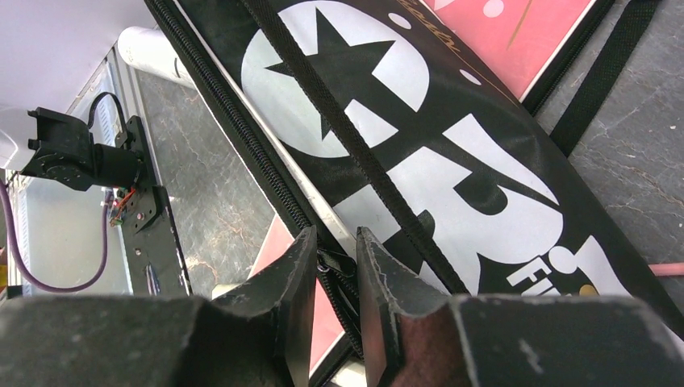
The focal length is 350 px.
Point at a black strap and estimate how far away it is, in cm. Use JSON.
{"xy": [594, 101], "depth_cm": 24.6}
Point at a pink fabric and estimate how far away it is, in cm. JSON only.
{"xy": [514, 52], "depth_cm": 27.3}
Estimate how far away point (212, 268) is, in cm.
43.7
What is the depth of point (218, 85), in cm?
16.6
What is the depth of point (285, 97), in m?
0.171
